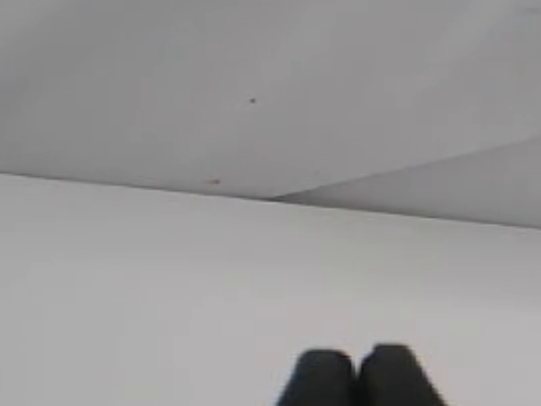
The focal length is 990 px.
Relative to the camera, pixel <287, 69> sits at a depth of 663 mm.
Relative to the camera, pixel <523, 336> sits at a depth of 583 mm.
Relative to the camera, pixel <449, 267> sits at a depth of 650 mm.
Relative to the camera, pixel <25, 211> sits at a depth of 663 mm.
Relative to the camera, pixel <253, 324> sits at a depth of 569 mm.
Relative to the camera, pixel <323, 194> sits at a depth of 720 mm.
